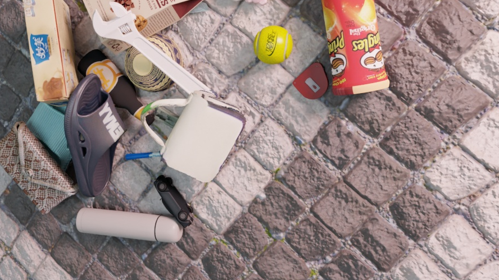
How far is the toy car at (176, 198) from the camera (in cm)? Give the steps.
Edge pixels: (157, 177), (190, 225)
Real size across the view ≈ 11.4 cm
Apparent size = √((190 − 157)² + (225 − 177)²) = 58 px
Focal length ≈ 520 px
Distance = focal length × real size / apparent size = 520 × 11.4 / 58 = 102.2 cm
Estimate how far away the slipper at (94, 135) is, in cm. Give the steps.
Edge pixels: (81, 79), (107, 183)
Real size across the view ≈ 20.4 cm
Apparent size = √((107 − 81)² + (183 − 79)²) = 107 px
Distance = focal length × real size / apparent size = 520 × 20.4 / 107 = 99.1 cm
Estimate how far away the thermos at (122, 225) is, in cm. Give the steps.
Edge pixels: (75, 219), (183, 231)
Real size across the view ≈ 22.0 cm
Apparent size = √((183 − 75)² + (231 − 219)²) = 109 px
Distance = focal length × real size / apparent size = 520 × 22.0 / 109 = 105.0 cm
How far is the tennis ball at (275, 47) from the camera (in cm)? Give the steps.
Edge pixels: (253, 44), (293, 44)
Real size across the view ≈ 6.8 cm
Apparent size = 293 − 253 = 40 px
Distance = focal length × real size / apparent size = 520 × 6.8 / 40 = 88.4 cm
